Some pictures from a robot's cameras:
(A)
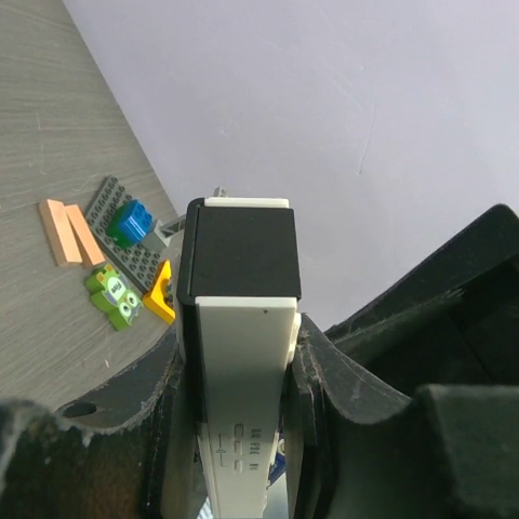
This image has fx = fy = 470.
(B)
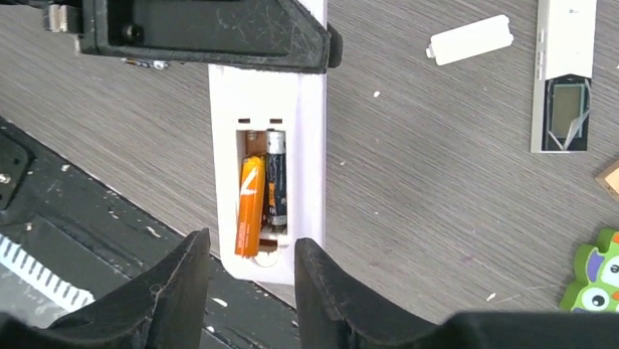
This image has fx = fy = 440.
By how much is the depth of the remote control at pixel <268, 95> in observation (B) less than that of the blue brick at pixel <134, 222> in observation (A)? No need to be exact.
42 cm

